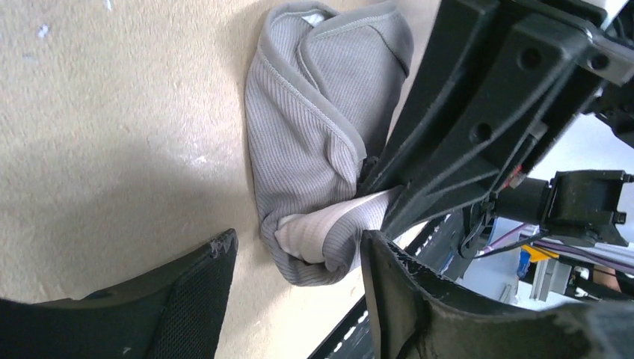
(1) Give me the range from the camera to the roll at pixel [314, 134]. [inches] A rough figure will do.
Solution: 6 inches
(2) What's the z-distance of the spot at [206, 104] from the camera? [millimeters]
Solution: 128 millimeters
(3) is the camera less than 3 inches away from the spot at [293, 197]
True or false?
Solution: False
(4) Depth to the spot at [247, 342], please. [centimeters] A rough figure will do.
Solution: 17 centimeters
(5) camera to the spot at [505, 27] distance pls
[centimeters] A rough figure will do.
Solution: 13 centimeters
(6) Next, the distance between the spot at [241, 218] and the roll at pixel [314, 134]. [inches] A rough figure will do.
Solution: 2 inches
